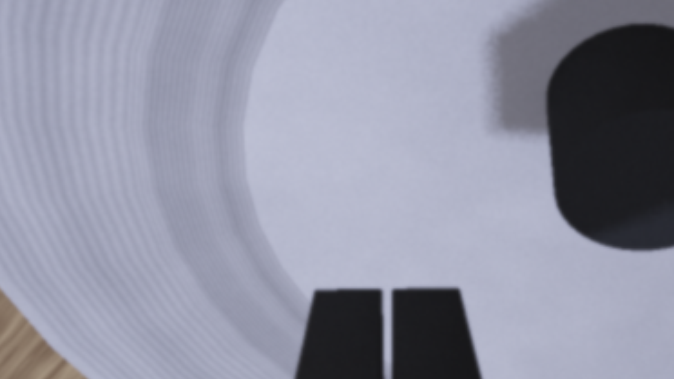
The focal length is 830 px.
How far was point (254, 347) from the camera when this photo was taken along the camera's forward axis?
18.1 cm

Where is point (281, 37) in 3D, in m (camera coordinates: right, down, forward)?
(-0.009, -0.024, 0.131)

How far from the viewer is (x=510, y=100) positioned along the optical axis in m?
0.133

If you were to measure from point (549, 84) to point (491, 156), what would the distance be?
0.062ft

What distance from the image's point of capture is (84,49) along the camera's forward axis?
12.9 cm

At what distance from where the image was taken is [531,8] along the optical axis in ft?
0.397

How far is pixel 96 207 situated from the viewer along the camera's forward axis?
6.04 inches

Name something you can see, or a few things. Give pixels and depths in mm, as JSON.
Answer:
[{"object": "cap", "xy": [644, 140], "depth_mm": 109}, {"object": "plate", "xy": [390, 129], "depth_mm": 141}]

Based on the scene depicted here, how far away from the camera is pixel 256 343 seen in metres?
0.180

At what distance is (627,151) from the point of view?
0.110m

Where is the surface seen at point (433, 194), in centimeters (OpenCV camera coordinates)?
(1.8, 0.1, 15.0)

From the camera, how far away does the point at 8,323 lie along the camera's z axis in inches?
7.96
